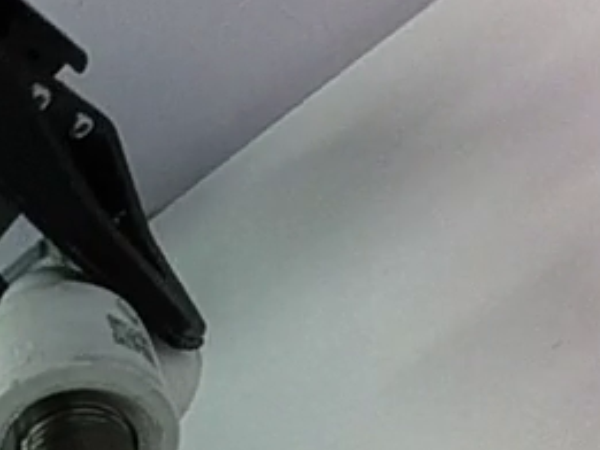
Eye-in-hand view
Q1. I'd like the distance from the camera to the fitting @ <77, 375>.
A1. About 12.4 centimetres from the camera.

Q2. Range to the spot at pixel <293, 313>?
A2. About 47.8 centimetres from the camera.

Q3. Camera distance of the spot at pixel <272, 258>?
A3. About 51.9 centimetres from the camera.

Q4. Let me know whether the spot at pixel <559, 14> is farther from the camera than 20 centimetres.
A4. Yes

